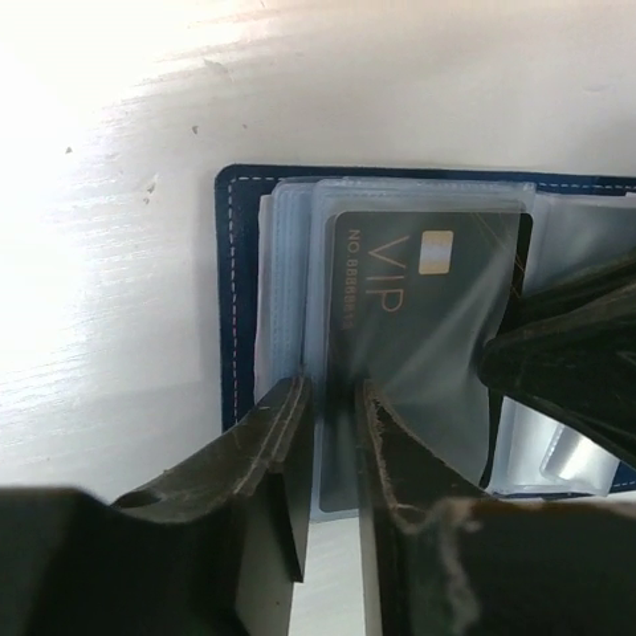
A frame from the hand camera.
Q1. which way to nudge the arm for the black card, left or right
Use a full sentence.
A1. To center on the black card, the arm must translate right.

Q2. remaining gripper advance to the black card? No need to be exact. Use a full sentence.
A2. Along where the gripper points, the separation between its tips and the black card is 1 inch.

